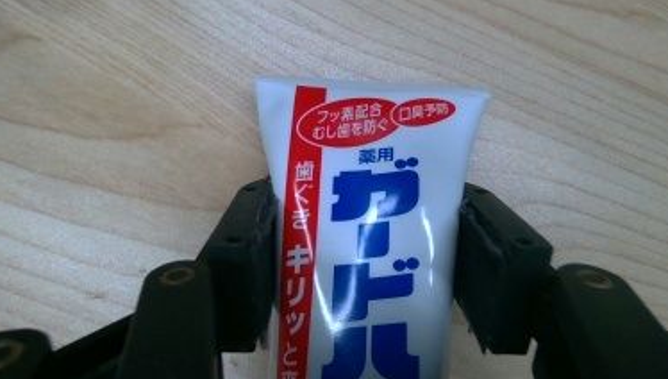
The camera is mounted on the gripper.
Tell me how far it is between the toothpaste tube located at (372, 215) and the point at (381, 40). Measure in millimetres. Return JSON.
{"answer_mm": 64}

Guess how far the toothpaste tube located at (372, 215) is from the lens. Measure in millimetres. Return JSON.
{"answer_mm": 79}

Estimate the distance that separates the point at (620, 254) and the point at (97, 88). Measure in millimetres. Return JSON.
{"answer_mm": 163}

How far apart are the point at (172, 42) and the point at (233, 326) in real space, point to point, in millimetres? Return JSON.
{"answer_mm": 86}

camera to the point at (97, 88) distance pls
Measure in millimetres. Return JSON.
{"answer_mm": 112}

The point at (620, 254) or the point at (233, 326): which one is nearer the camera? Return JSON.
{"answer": "point at (233, 326)"}

